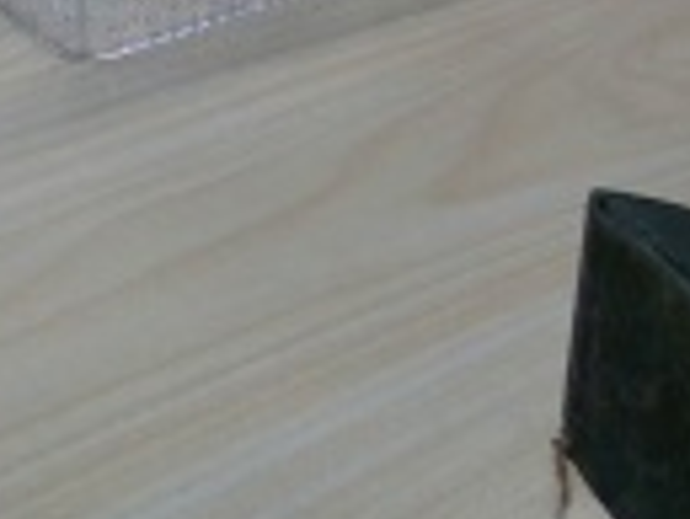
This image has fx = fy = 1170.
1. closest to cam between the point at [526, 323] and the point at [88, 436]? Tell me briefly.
The point at [88, 436], I think.
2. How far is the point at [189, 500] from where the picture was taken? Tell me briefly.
Looks like 6.5 inches.
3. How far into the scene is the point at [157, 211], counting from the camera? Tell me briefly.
Its depth is about 8.6 inches.
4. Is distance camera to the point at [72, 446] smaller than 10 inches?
Yes.
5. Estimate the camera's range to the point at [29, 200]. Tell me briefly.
The depth is 8.5 inches.
